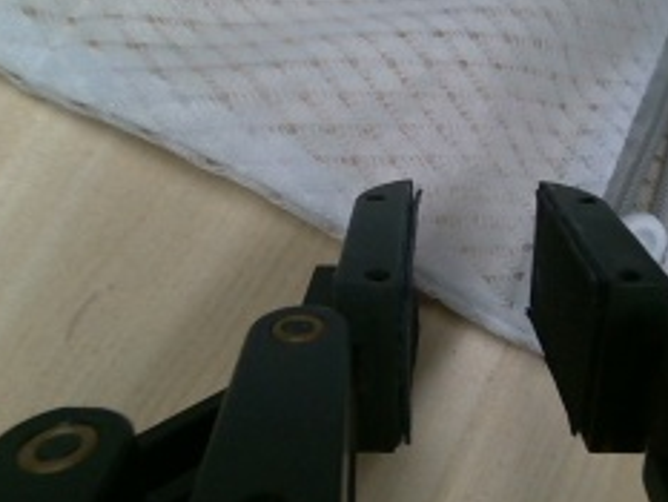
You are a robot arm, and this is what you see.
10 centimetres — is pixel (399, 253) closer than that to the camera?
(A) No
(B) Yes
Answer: (B)
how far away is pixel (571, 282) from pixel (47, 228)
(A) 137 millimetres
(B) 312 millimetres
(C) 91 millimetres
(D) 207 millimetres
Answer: (C)
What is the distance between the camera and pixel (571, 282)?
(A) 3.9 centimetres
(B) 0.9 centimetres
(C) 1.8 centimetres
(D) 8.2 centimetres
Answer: (D)
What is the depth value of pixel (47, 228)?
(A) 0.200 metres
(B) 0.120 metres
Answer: (B)
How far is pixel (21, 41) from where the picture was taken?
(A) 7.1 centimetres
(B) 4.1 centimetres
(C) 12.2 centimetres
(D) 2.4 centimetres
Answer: (C)
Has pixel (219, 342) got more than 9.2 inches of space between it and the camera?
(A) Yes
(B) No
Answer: (B)
